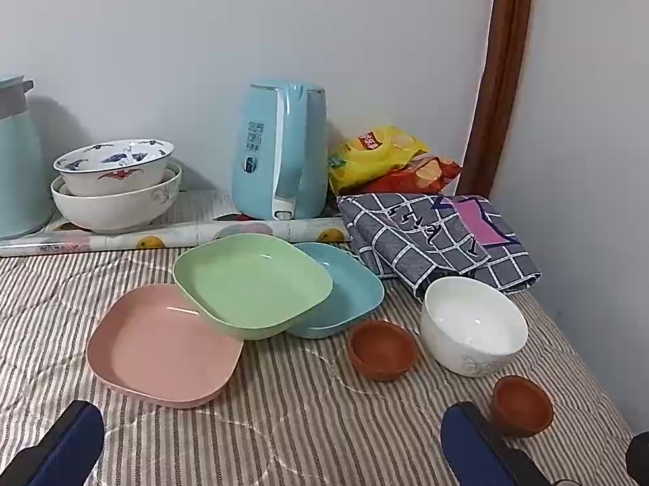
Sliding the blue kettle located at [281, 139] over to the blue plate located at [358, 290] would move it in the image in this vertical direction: down.
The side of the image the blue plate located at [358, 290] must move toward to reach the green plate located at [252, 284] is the left.
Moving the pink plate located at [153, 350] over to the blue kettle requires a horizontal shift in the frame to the right.
